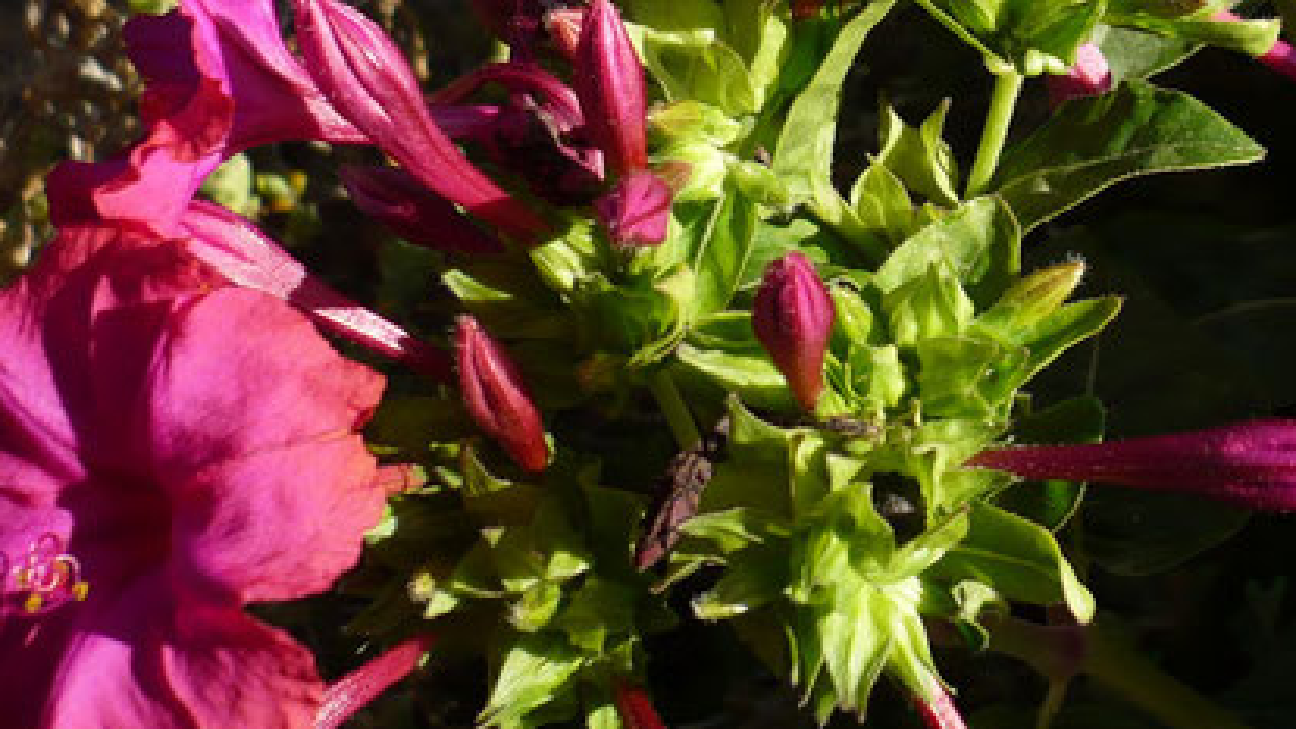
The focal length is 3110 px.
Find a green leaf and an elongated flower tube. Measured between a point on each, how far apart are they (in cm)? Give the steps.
Green leaf: at (1116, 148), depth: about 27.0 cm
Elongated flower tube: at (1213, 464), depth: about 25.1 cm
Difference across the image: about 2.5 cm
Depth difference = 27.0 - 25.1 = 1.9 cm
Total distance = sqrt(difference across the image^2 + depth difference^2) = sqrt(2.5^2 + 1.9^2) = 3.1 cm
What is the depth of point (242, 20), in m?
0.26
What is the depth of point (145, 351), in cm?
23.7
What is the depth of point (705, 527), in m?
0.24
